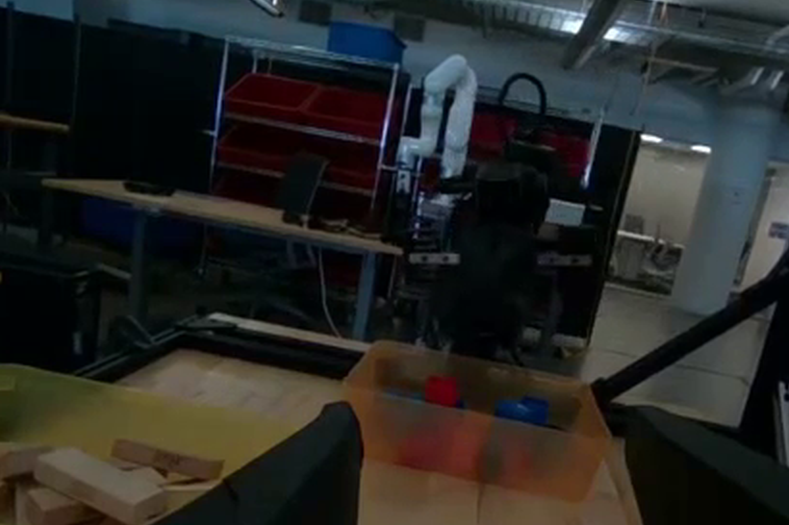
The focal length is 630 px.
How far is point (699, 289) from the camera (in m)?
4.975
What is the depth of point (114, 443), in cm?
46.8
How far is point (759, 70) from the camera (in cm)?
476.8
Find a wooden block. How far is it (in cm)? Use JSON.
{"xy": [76, 474], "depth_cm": 36.6}
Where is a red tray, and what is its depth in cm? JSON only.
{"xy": [272, 99], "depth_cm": 402.3}
